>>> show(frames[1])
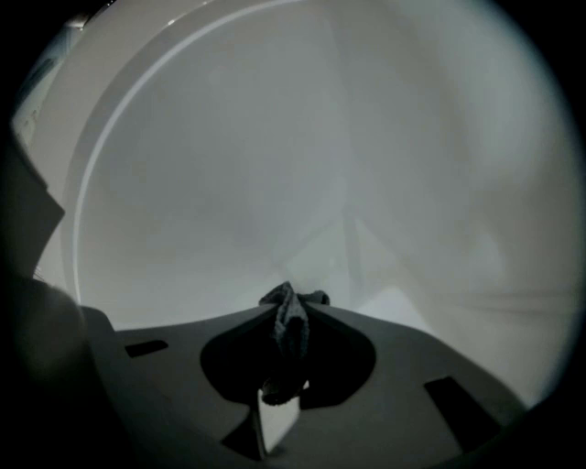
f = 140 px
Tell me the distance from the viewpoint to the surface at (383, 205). about 5.0 inches
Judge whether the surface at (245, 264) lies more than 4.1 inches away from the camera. yes
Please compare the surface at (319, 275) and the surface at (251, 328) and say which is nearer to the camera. the surface at (251, 328)
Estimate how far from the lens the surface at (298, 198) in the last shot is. about 5.7 inches
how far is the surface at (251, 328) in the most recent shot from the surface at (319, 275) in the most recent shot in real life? about 3.4 inches
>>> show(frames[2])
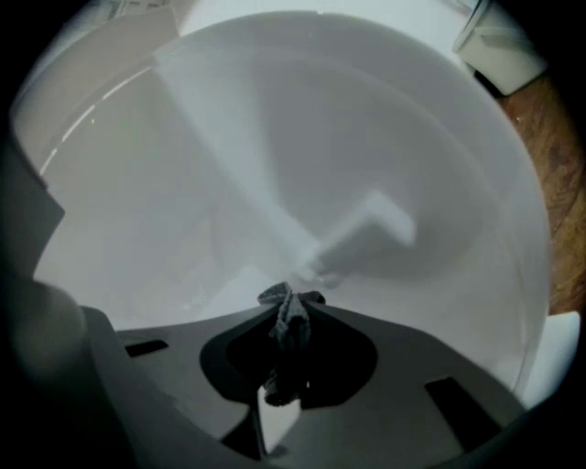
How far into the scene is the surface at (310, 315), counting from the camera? about 3.2 inches
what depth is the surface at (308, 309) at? about 3.4 inches
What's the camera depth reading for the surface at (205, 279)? about 5.5 inches
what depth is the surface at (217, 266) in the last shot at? about 5.8 inches
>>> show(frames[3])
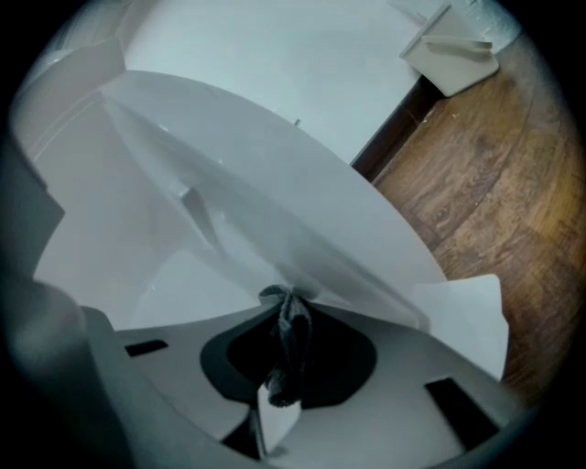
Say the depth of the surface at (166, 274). about 5.4 inches
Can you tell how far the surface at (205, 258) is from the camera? about 6.5 inches
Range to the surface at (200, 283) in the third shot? about 6.0 inches
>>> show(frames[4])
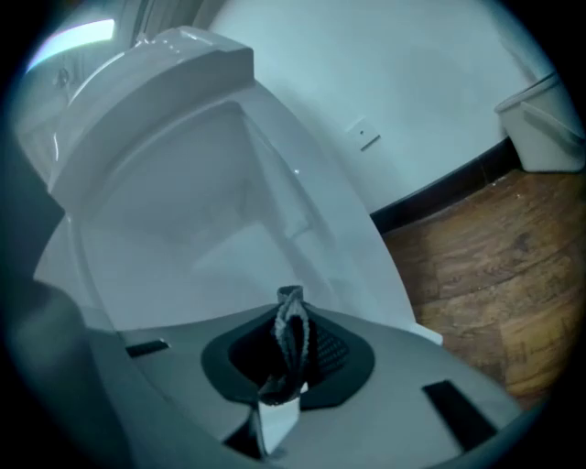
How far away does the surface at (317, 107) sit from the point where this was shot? about 17.7 inches
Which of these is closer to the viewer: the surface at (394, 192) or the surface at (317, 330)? the surface at (317, 330)
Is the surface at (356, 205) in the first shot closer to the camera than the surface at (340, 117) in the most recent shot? yes
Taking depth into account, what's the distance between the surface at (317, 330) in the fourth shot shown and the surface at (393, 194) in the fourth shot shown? about 21.5 inches
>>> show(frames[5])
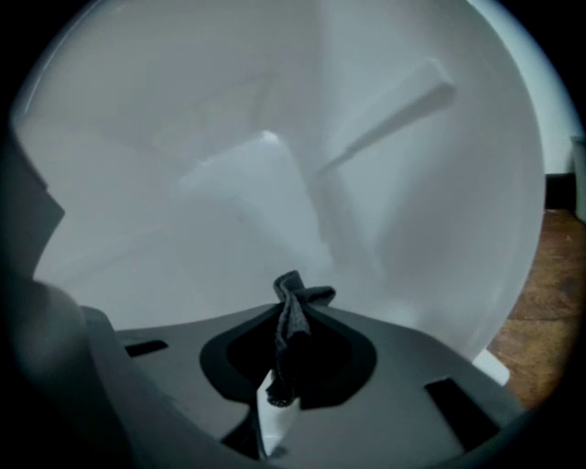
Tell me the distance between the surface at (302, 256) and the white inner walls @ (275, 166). about 4.3 inches
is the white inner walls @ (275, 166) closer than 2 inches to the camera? no
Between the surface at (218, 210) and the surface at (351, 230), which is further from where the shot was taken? the surface at (351, 230)
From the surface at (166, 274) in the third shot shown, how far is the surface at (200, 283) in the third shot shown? about 1.9 inches
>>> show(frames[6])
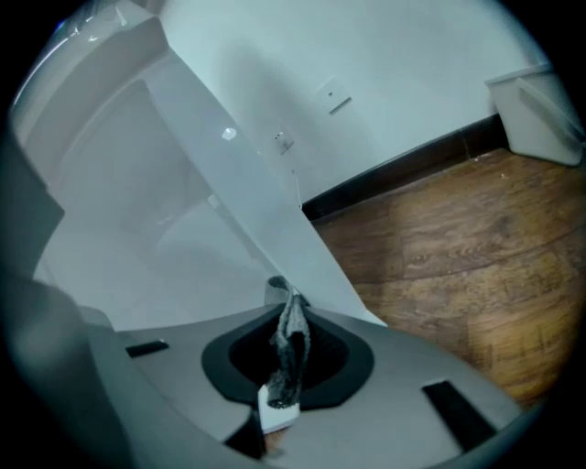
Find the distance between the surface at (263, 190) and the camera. about 3.4 inches
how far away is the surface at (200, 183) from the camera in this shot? about 8.2 inches
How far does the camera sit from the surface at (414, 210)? about 10.3 inches
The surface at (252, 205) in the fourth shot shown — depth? about 10.1 inches
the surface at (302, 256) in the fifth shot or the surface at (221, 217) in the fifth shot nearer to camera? the surface at (221, 217) in the fifth shot
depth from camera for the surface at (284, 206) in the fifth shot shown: about 6.0 inches
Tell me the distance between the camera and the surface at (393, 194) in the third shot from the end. about 17.1 inches
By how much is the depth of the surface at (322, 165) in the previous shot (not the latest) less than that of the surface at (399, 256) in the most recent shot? 2.7 inches
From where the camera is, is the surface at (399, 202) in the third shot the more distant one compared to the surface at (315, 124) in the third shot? no
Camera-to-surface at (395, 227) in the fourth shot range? about 18.4 inches
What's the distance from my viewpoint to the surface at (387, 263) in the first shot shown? about 4.6 inches
